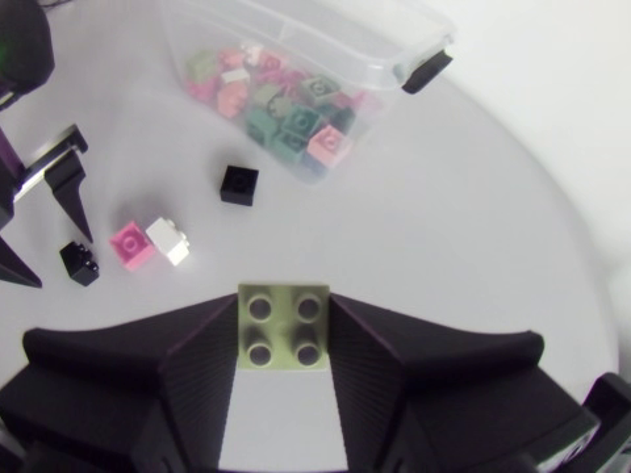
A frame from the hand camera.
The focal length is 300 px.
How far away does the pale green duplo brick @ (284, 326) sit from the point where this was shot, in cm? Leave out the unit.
10.3
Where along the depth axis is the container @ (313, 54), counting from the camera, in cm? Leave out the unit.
15.2
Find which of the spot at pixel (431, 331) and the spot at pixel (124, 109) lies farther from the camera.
spot at pixel (124, 109)
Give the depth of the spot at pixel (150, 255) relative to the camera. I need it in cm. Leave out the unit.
24.7
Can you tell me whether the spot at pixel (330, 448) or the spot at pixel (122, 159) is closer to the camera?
spot at pixel (330, 448)
